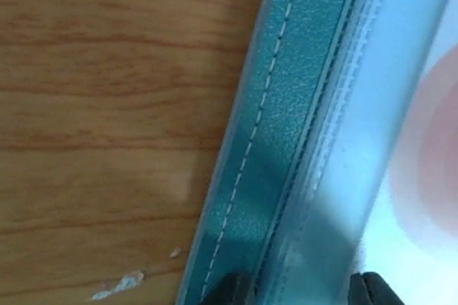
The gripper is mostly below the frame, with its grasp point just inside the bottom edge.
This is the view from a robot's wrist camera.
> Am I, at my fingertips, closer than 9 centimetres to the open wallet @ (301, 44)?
yes
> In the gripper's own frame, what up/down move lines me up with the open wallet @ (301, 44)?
4.8 centimetres up
